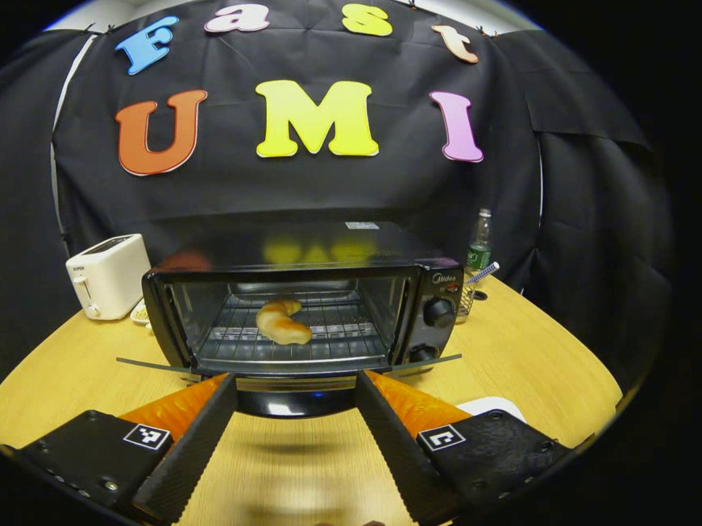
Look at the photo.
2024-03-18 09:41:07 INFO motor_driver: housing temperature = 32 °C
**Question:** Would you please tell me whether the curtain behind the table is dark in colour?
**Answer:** Yes, the curtain behind the table is black.

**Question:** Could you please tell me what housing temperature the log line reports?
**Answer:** The log line reports a housing temperature of 32 °C.

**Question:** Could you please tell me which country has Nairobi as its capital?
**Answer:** Nairobi is the capital of Kenya.

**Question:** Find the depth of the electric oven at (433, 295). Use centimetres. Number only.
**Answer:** 25.7

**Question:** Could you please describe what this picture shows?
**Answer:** A two-fingered gripper faces an open black toaster oven with a curved piece of bread inside, on a wooden table in front of a black curtain decorated with colourful letters.

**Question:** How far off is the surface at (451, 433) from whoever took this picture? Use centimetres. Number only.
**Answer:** 6.8

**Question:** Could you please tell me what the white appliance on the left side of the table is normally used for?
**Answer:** Toasting slices of bread.

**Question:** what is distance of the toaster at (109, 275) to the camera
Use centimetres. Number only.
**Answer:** 33.5

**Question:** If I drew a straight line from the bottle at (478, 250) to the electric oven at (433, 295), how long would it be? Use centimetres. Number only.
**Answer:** 40.2

